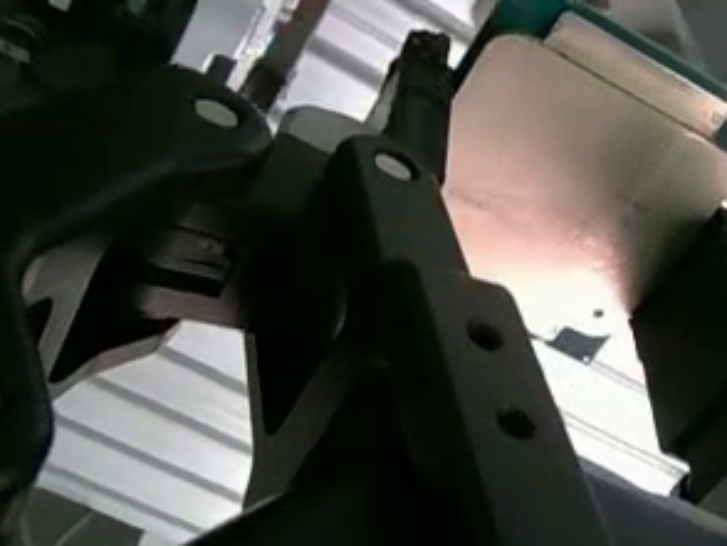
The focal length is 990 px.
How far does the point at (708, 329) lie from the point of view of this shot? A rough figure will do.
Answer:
About 0.13 metres.
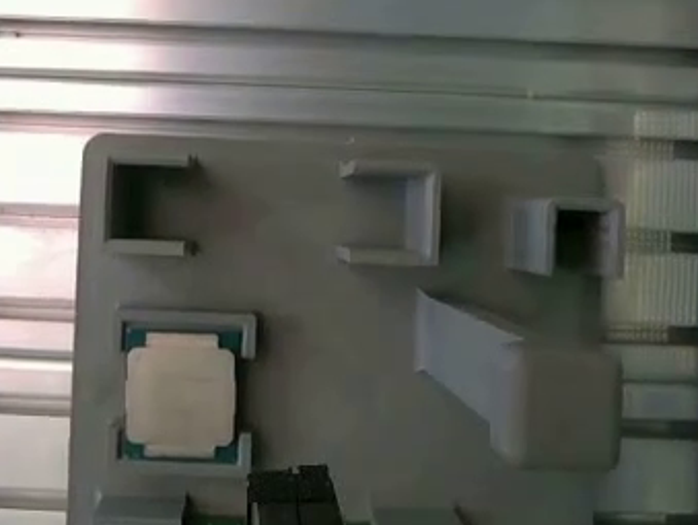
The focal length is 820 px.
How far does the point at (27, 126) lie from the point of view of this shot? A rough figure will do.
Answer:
About 0.33 metres.
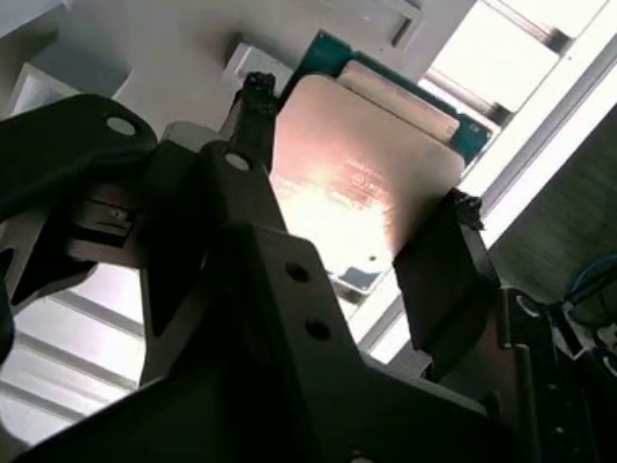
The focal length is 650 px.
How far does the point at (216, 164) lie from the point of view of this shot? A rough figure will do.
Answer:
About 0.10 metres.
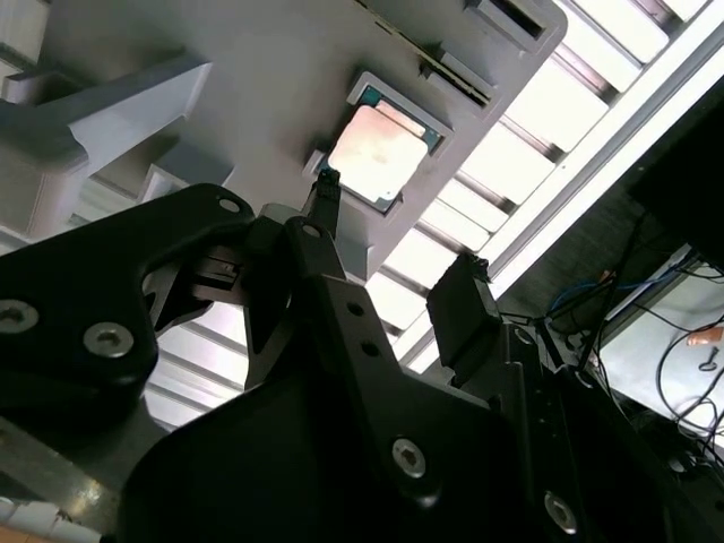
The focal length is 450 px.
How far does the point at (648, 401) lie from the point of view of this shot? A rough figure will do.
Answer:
About 1.39 metres.
